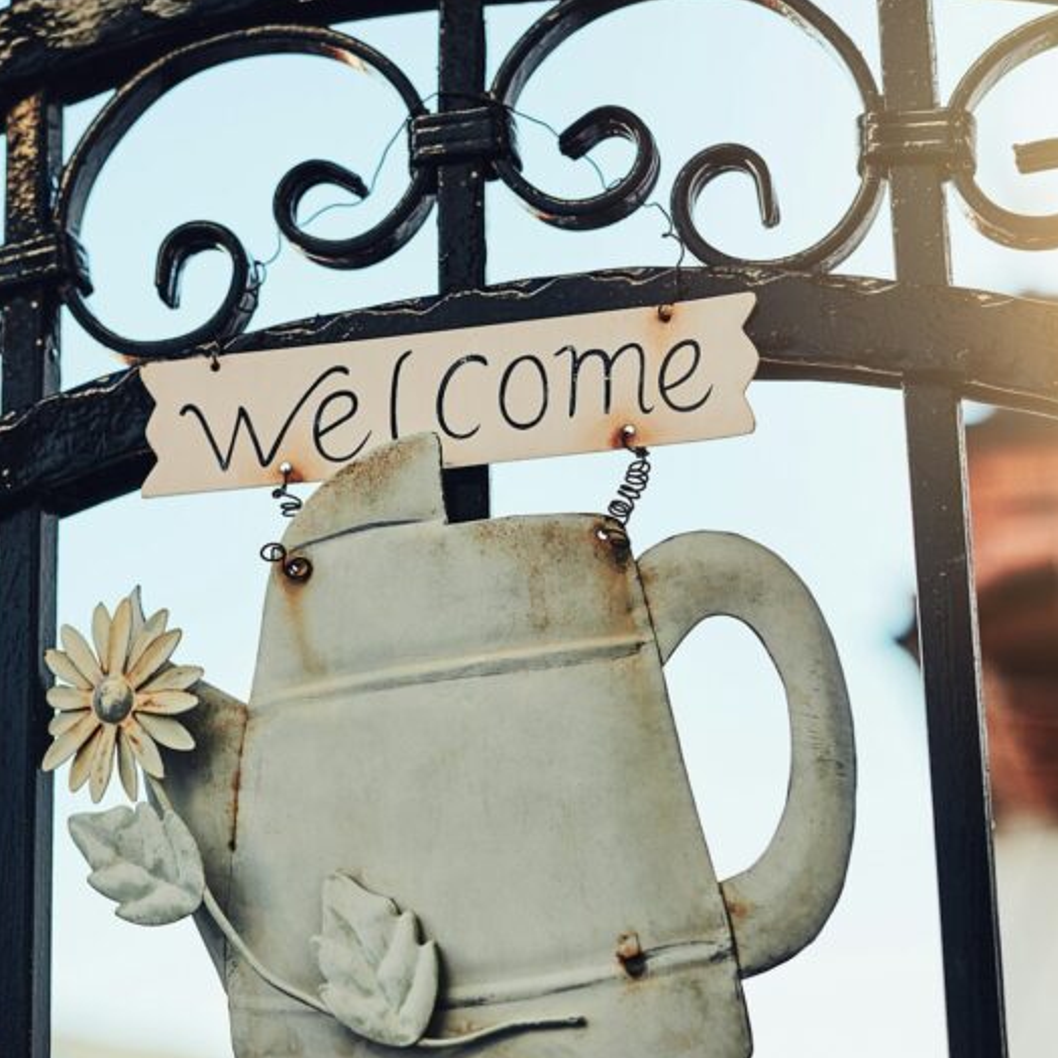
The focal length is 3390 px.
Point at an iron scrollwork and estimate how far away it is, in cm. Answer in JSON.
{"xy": [283, 194], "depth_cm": 96.0}
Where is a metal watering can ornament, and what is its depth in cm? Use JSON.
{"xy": [459, 806], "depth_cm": 90.3}
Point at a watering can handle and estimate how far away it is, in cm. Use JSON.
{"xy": [812, 729], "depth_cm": 88.3}
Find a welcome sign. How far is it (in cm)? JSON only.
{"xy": [453, 396], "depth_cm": 93.9}
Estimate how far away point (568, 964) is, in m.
0.889
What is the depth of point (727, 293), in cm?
93.5
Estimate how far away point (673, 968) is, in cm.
88.3
